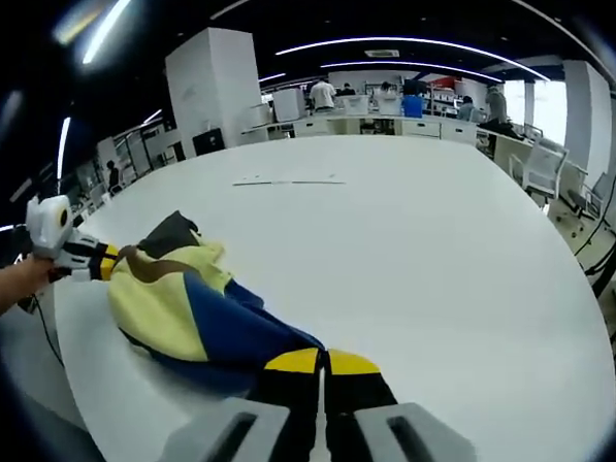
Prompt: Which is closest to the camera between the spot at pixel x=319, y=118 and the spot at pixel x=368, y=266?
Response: the spot at pixel x=368, y=266

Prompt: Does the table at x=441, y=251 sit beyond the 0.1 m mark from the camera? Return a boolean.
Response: true

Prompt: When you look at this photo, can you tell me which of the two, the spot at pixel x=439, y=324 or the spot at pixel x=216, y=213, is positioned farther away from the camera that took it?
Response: the spot at pixel x=216, y=213

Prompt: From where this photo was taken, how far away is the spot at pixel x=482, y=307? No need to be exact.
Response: 0.15 m

